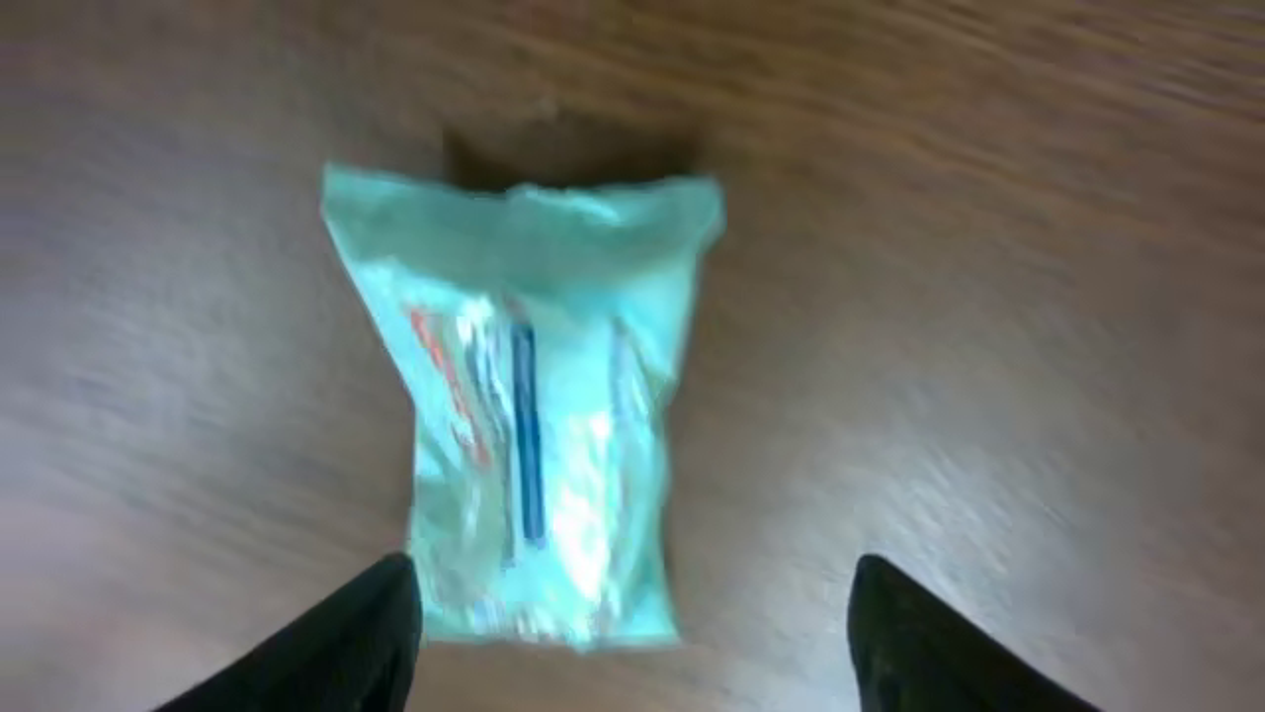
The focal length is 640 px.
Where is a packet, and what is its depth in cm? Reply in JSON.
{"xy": [524, 285], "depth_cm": 12.5}
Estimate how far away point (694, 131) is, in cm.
13.4
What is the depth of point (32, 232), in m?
0.179
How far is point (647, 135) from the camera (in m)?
0.136
